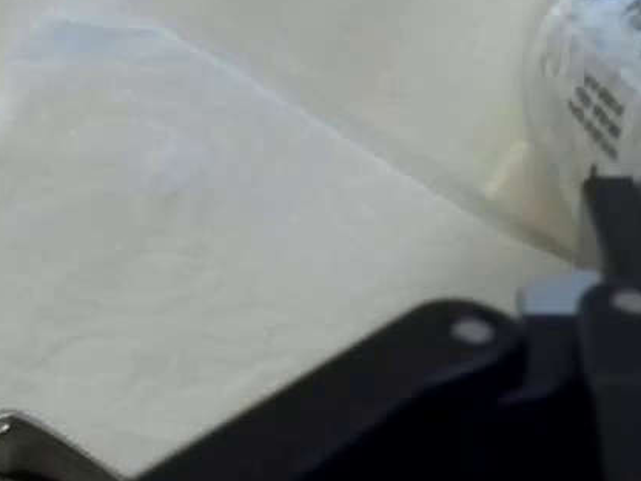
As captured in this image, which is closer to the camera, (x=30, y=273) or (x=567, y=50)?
(x=567, y=50)

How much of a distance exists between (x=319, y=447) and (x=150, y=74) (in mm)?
162

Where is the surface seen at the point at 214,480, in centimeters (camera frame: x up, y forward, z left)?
(-2.0, 10.0, 0.9)

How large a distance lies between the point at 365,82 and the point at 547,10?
0.148ft

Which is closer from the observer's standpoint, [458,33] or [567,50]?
[567,50]

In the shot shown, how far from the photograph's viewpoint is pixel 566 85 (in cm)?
21.8

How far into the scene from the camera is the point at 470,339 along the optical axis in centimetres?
11.9

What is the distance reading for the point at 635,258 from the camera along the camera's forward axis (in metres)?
0.138

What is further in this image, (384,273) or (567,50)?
(384,273)

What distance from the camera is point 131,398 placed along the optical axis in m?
0.285

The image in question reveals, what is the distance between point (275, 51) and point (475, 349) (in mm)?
147

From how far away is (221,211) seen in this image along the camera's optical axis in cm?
26.6

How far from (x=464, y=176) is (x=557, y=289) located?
135mm

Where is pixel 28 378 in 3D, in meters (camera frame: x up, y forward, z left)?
(-0.032, 0.280, 0.068)

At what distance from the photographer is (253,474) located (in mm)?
101

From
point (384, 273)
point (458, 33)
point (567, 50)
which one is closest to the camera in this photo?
point (567, 50)

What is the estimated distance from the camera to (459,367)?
115mm

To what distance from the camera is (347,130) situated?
0.261 meters

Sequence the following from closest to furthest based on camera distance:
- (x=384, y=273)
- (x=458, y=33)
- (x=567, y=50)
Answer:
(x=567, y=50)
(x=458, y=33)
(x=384, y=273)

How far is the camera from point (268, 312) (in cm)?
27.8

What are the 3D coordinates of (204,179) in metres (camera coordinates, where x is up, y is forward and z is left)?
(0.014, 0.262, 0.026)
